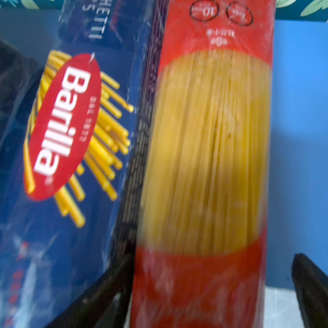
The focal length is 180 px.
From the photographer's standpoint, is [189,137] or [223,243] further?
[189,137]

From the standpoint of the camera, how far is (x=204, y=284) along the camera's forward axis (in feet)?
0.253

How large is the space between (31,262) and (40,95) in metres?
0.084

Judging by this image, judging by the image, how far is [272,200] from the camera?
10.3 centimetres

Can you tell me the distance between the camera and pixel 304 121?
0.352 feet

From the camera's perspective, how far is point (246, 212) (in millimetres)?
84

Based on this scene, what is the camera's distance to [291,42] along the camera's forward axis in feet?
0.409

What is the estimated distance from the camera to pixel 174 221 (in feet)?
0.303

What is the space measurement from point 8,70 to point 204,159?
0.138 m

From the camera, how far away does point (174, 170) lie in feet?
0.332

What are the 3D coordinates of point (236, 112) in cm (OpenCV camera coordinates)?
(4.2, -2.8, 9.9)

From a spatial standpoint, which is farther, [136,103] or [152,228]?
[136,103]

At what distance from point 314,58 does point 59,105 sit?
177mm

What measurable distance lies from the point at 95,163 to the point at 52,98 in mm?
46

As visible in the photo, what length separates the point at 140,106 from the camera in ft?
0.396

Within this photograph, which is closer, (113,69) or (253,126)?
(253,126)

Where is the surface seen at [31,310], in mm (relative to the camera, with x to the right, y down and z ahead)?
(-51, 56, 94)
